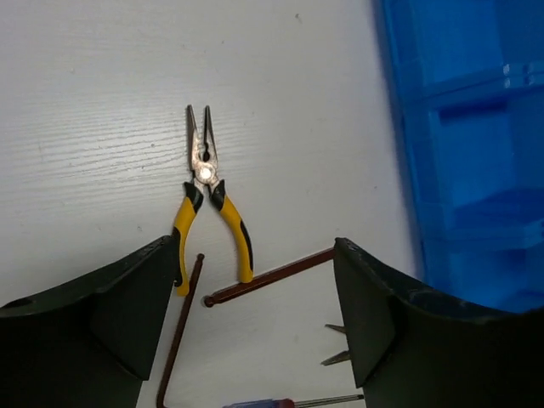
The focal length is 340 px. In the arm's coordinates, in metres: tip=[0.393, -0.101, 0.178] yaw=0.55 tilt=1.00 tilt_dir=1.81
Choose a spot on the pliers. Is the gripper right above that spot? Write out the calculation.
Pliers: pixel (202, 155)
Where the gripper would land: (184, 233)
Offset right in the image ≈ 0.016 m
Offset up in the image ≈ 0.070 m
Image right, in the arm's axes = (cos(yaw), sin(yaw)) = (cos(0.55), sin(0.55)) = (0.853, 0.523)
Image up, in the arm's axes = (-sin(yaw), cos(yaw)) = (-0.523, 0.853)
Move = offset right × image right + offset up × image up = 0.016 × (0.853, 0.523) + 0.070 × (-0.523, 0.853) = (-0.023, 0.068) m
Target = tip + move = (0.393, -0.101) + (-0.023, 0.068) = (0.370, -0.033) m
Length of the move = √((-0.023)² + 0.068²) = 0.072 m
Lined up (within 0.02 m)? 0.072 ≥ 0.02, so no
